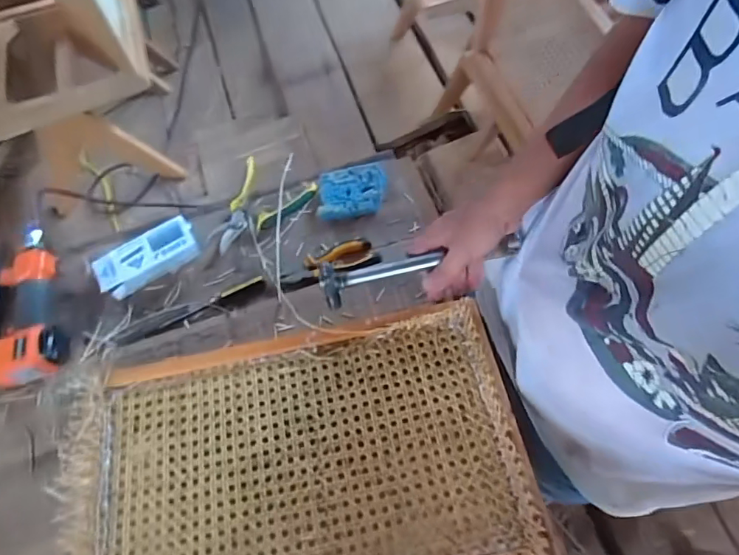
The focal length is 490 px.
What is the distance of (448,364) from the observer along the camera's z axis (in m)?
0.59

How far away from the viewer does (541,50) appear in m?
1.25

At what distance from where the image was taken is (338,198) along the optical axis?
2.635 feet

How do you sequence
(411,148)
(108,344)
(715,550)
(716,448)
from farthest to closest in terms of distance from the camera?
1. (411,148)
2. (715,550)
3. (108,344)
4. (716,448)

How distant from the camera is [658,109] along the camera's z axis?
241 mm

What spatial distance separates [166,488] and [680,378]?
509 mm

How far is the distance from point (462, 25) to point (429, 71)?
8.38 inches

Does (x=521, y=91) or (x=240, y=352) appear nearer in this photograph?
(x=240, y=352)

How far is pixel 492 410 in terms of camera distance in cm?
55.3

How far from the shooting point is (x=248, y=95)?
6.298 ft

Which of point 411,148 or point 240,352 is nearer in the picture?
point 240,352

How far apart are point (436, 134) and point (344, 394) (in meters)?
1.46

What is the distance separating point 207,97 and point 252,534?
181.4 cm

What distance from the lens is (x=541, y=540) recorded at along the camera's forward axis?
477 mm

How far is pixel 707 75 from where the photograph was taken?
208 mm

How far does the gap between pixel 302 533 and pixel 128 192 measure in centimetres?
161.4

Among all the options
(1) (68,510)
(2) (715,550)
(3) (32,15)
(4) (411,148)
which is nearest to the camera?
(1) (68,510)

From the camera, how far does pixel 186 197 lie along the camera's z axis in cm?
169.4

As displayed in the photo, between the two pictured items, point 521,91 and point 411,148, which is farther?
point 411,148

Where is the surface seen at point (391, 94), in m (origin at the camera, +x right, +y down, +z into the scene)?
(0.085, -0.689, 1.846)

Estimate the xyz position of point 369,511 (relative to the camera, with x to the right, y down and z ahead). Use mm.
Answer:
(0, 246, 514)

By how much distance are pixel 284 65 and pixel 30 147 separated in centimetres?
96.1

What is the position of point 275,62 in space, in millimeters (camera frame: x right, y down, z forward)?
(-373, -853, 1942)
